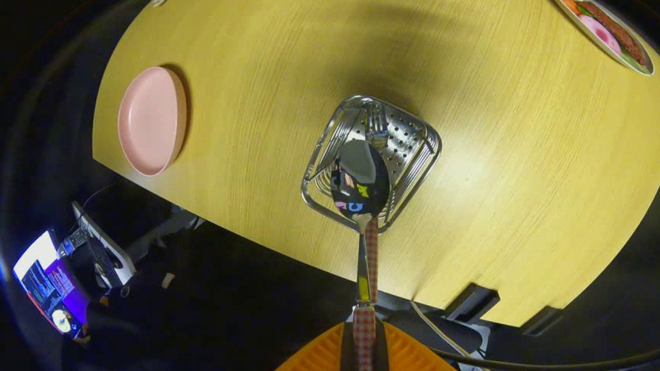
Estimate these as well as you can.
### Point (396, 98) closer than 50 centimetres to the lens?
Yep.

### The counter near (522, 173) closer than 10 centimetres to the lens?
Nope.

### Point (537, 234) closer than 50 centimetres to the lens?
Yep.

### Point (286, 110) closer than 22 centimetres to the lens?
Nope.

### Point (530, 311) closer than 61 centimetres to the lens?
Yep.

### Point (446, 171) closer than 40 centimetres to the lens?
Yep.

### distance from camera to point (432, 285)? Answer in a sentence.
It's about 29.8 centimetres away.

